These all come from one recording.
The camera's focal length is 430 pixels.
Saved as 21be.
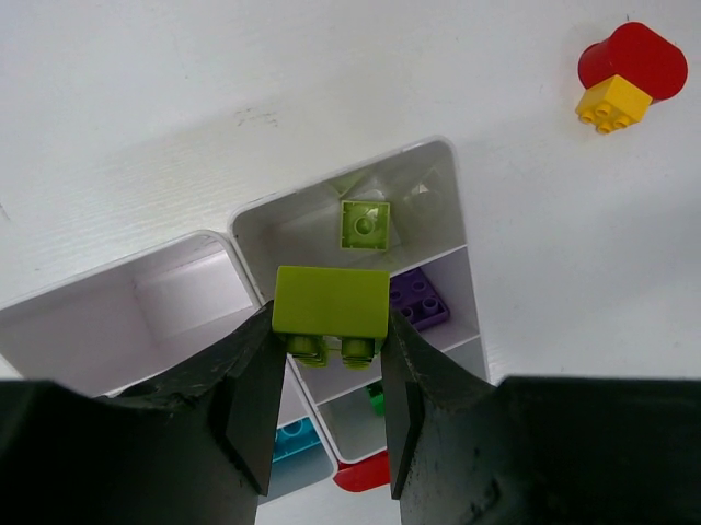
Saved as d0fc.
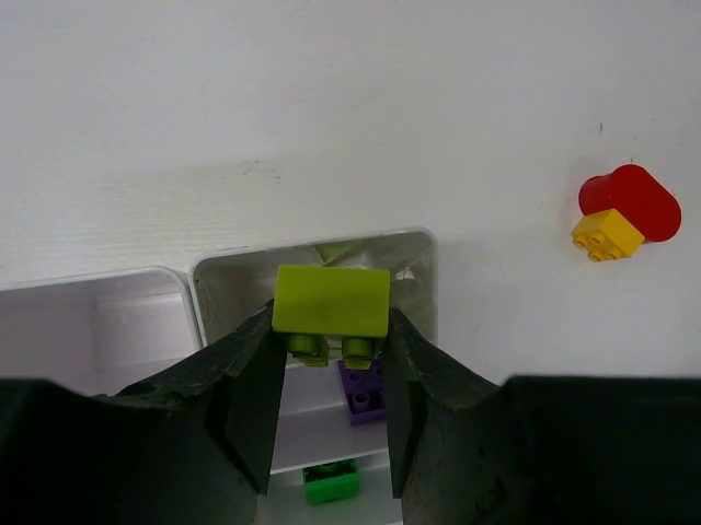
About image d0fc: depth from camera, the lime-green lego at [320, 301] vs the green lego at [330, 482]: closer
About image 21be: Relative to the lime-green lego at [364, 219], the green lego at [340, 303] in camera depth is closer.
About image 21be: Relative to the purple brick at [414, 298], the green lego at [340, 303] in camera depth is closer.
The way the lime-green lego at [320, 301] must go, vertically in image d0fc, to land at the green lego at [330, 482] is down.
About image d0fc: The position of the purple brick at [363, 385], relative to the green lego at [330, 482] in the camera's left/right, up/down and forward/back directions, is 0.020 m right, 0.053 m up and 0.007 m forward.
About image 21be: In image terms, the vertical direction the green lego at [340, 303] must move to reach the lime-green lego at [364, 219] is up.
